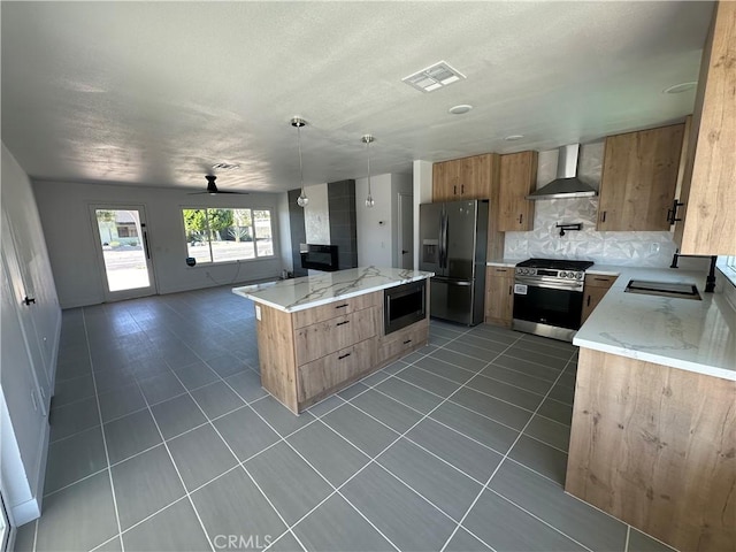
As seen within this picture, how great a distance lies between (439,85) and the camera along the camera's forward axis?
205 centimetres

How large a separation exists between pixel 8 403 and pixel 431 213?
166 inches

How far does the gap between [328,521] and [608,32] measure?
2843mm

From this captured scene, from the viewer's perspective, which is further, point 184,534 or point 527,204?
point 527,204

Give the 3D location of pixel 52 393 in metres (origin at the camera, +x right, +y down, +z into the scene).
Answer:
(-2.87, 1.07, 2.75)

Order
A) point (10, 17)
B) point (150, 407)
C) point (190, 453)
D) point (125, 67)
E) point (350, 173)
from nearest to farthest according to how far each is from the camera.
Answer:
1. point (10, 17)
2. point (125, 67)
3. point (190, 453)
4. point (150, 407)
5. point (350, 173)

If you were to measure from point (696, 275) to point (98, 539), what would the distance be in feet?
16.7

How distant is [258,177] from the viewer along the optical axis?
566 cm

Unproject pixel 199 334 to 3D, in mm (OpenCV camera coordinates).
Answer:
(-2381, 821, 4273)

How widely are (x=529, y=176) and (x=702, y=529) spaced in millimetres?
3680

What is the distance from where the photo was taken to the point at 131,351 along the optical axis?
3.72m

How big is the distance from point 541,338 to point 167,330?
5188 millimetres

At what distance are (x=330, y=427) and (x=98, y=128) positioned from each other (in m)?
3.26

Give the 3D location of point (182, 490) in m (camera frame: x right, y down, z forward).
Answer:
(-1.07, 1.23, 1.73)

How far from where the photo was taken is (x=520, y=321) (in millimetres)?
3996

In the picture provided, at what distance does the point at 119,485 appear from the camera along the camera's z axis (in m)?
1.78

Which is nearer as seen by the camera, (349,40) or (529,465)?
(349,40)

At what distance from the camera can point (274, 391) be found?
8.74 ft

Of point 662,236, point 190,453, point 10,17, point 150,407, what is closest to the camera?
point 10,17

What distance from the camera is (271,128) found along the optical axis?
2.83 meters

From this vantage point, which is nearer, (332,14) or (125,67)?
(332,14)

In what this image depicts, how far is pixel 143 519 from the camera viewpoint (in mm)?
1564

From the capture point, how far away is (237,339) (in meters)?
4.01
